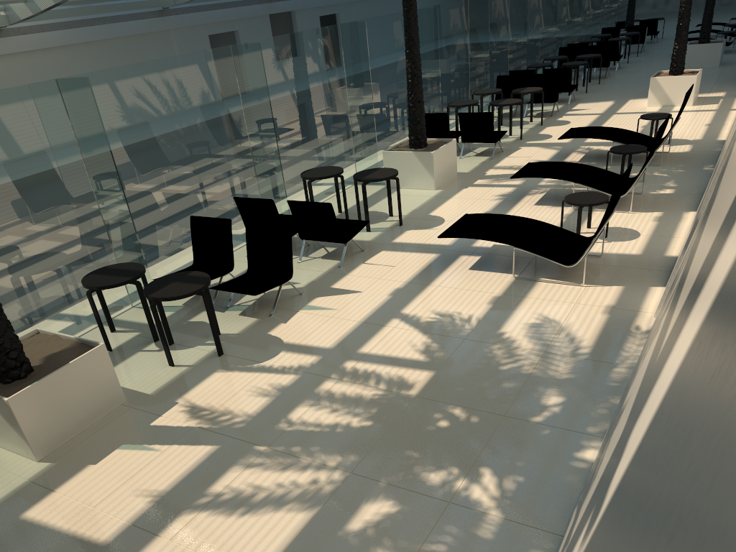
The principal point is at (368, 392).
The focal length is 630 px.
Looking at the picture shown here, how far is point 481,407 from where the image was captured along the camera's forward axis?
5377 millimetres

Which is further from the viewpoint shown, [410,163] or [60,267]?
[410,163]

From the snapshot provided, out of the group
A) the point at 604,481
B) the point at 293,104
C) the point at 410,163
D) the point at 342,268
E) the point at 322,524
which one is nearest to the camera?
the point at 604,481

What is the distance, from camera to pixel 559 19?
20.6 metres

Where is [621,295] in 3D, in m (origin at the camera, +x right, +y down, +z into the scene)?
(2.77, -1.06, 6.86)

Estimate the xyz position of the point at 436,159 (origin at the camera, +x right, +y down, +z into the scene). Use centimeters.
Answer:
(119, -405, 1087)

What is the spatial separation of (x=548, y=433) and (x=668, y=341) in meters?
3.62

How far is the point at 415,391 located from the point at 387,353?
785 millimetres

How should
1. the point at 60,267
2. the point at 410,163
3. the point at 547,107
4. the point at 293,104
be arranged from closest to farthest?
the point at 60,267 < the point at 293,104 < the point at 410,163 < the point at 547,107

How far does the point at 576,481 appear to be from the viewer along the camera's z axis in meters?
4.48

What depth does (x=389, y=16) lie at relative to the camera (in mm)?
11835

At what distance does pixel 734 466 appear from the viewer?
32 cm

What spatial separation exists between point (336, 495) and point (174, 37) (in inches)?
892

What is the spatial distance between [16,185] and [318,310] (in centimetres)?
338

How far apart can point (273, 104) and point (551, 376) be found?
6541mm

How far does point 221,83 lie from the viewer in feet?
28.1

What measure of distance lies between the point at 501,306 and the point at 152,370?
150 inches

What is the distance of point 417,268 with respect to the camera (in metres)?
8.12

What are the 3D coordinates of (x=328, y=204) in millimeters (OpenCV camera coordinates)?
(-499, -2395, 7977)

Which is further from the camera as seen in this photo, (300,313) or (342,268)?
(342,268)

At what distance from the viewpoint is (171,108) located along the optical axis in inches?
313

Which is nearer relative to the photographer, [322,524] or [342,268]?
[322,524]

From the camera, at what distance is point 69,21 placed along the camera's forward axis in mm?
18555
